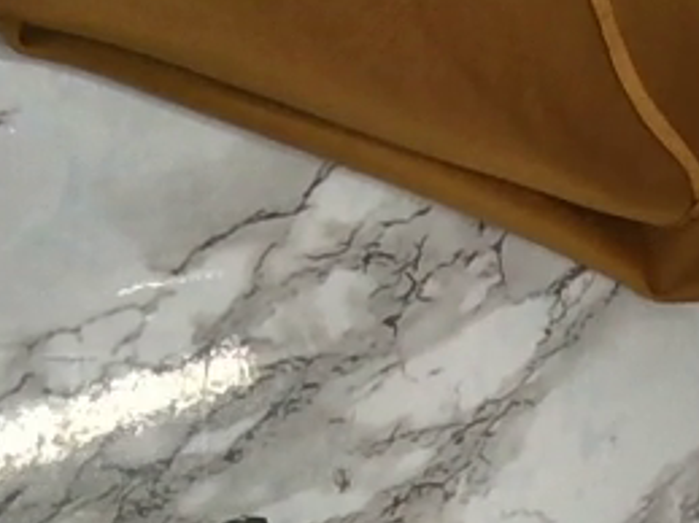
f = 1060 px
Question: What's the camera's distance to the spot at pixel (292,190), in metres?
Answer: I'd estimate 0.257 m.

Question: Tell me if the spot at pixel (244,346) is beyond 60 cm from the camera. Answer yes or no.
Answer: no

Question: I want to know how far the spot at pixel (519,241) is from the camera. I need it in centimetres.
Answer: Its depth is about 30.4 cm.

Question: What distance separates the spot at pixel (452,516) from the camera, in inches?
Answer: The depth is 11.8 in.

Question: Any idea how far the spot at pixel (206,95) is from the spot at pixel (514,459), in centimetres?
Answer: Close to 14.5 cm.

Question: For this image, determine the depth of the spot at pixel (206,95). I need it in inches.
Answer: Roughly 9.2 in.

